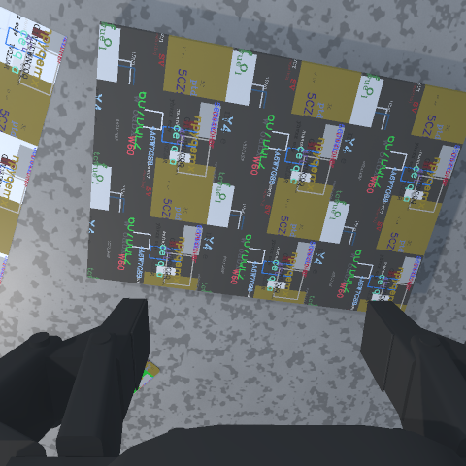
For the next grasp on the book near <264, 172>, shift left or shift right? right
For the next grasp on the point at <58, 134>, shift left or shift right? left
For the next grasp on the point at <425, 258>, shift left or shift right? right
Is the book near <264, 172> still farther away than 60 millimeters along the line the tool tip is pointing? Yep.
